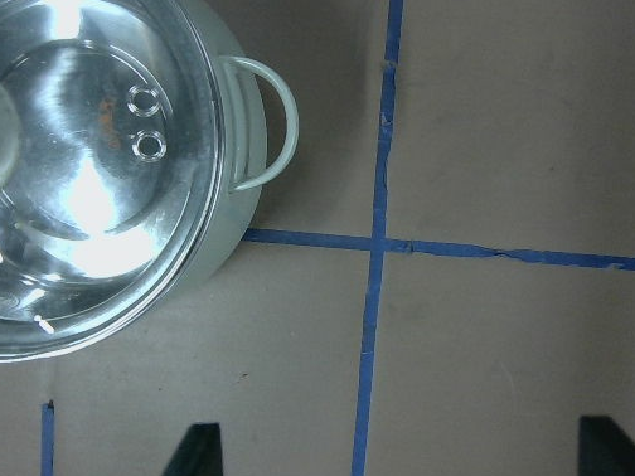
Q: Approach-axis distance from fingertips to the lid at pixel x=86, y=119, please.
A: 20.9cm from the fingertips.
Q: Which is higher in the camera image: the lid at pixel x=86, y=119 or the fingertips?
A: In the camera image, the lid at pixel x=86, y=119 appears higher than the fingertips.
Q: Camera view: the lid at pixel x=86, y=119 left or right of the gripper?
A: That's left.
